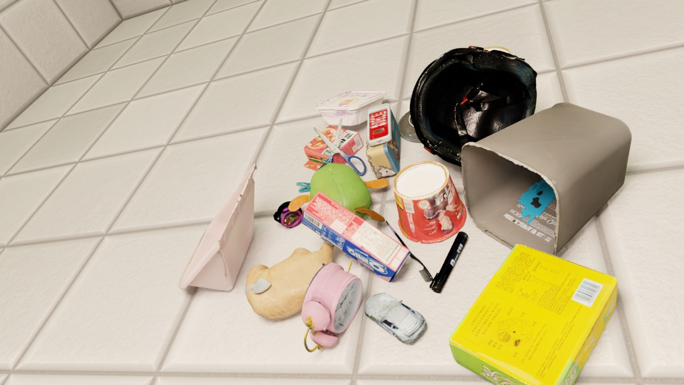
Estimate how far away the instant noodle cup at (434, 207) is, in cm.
95.0
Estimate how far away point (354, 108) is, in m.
1.272
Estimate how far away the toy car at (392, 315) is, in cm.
82.8
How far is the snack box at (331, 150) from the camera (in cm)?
124.6
